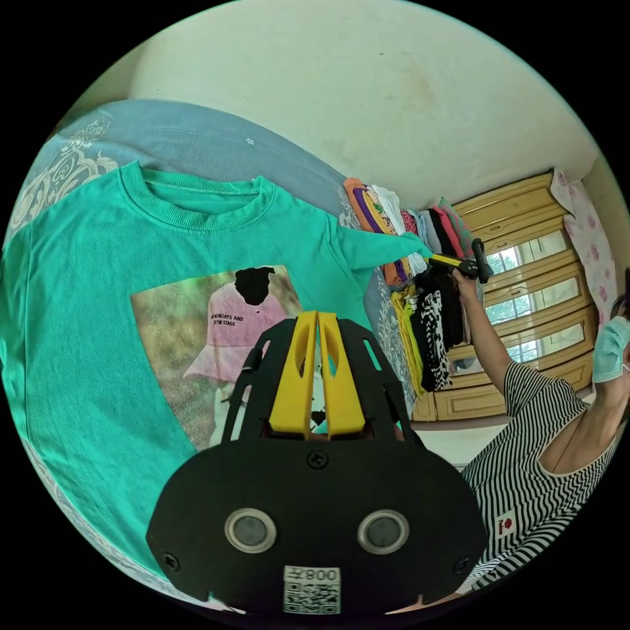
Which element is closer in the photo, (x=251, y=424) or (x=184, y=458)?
(x=251, y=424)

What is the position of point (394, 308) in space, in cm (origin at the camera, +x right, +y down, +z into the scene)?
(30.5, -4.3, 70.6)

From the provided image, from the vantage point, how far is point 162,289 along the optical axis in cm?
17.6

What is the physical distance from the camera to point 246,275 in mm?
267

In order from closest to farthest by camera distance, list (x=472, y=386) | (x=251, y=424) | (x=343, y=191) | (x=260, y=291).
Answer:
(x=251, y=424) < (x=260, y=291) < (x=343, y=191) < (x=472, y=386)

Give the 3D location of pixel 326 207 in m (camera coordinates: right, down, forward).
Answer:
(0.025, -0.354, 0.521)

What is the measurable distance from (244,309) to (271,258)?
10.8 cm

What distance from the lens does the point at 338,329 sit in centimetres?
10.8

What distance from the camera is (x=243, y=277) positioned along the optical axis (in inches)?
10.36

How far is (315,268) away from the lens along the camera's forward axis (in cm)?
38.5

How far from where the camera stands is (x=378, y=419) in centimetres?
6.3

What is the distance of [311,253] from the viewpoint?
0.387 metres

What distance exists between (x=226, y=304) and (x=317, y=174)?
1.957ft

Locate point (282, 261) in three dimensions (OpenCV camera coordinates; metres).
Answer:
(-0.066, -0.106, 0.326)

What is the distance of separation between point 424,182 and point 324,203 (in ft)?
3.231

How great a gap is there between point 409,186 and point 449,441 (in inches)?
91.72

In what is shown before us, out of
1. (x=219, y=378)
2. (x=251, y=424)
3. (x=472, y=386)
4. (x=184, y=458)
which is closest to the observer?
(x=251, y=424)

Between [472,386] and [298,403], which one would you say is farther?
[472,386]

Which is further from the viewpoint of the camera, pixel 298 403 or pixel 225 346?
pixel 225 346

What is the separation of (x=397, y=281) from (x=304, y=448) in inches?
30.31

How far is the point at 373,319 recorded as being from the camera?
54.8 centimetres

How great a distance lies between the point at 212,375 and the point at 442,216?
150.1 centimetres

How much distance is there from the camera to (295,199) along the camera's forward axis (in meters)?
0.372
